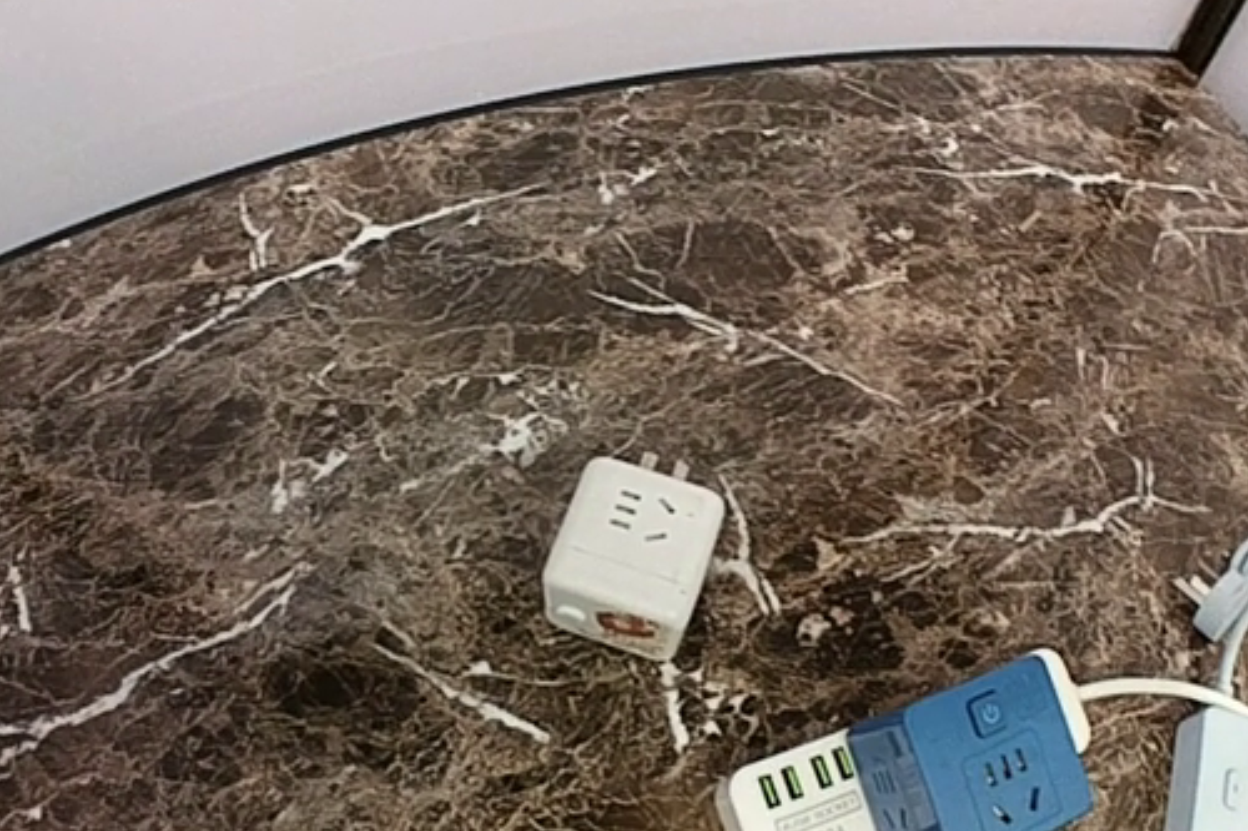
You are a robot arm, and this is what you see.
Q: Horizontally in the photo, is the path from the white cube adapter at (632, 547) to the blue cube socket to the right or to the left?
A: right
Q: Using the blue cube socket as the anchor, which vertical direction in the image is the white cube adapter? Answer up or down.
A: up
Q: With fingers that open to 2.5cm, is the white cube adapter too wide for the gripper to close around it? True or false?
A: True
